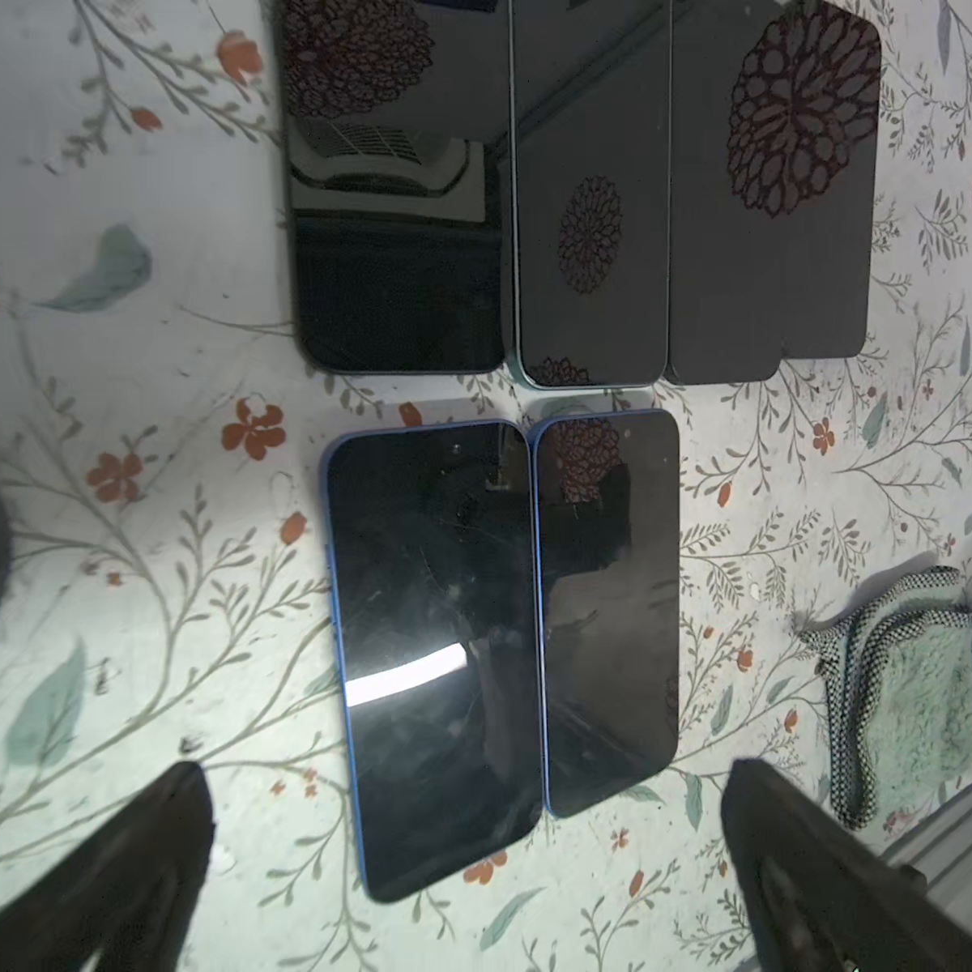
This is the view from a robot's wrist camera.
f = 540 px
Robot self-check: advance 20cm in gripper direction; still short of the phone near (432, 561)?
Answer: no
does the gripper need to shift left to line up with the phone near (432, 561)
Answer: yes
